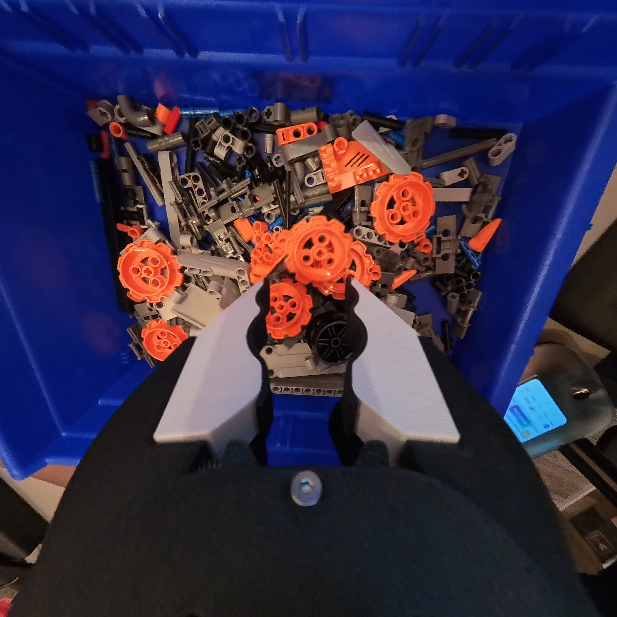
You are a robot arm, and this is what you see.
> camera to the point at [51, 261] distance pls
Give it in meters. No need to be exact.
0.15
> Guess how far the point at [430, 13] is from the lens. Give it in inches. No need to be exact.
3
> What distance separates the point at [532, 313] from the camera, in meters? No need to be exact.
0.15
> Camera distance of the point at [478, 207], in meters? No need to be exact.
0.16
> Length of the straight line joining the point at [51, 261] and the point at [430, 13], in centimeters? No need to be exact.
20
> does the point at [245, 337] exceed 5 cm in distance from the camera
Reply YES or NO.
YES
